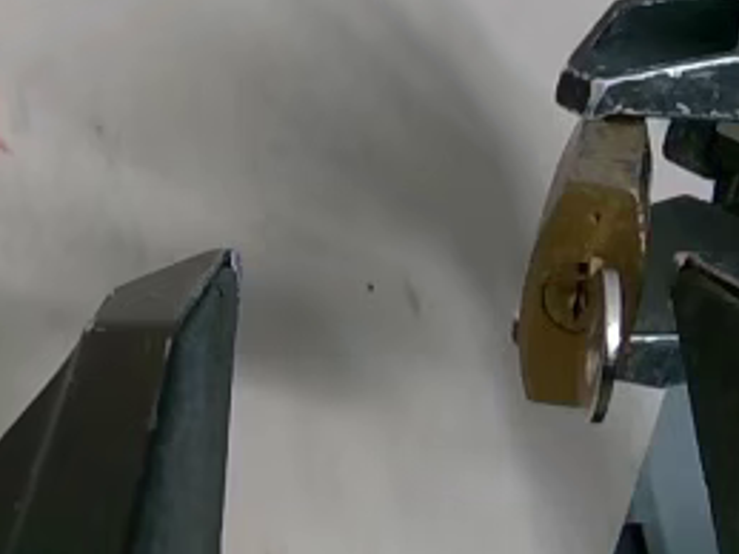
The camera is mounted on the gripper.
**Question:** Find the distance between the spot at <378, 181> and the camera.
A. 234 mm B. 140 mm
**Answer:** A. 234 mm

**Question:** For this image, determine the depth of the spot at <378, 1>.
A. 628 mm B. 400 mm C. 255 mm
**Answer:** C. 255 mm

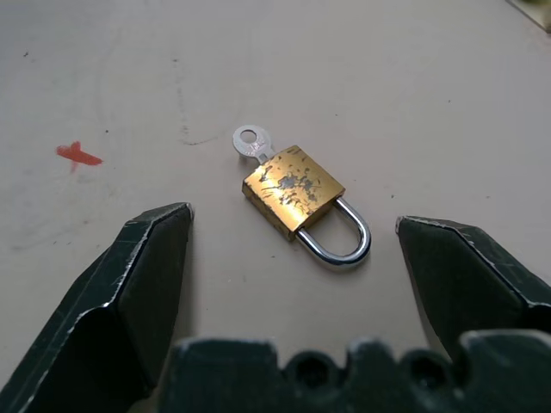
**Question:** Find the distance between the spot at <256, 135> and the camera.
A. 191 mm B. 122 mm
**Answer:** B. 122 mm

**Question:** For this image, determine the depth of the spot at <139, 224>.
A. 325 mm B. 676 mm C. 157 mm D. 76 mm
**Answer:** D. 76 mm

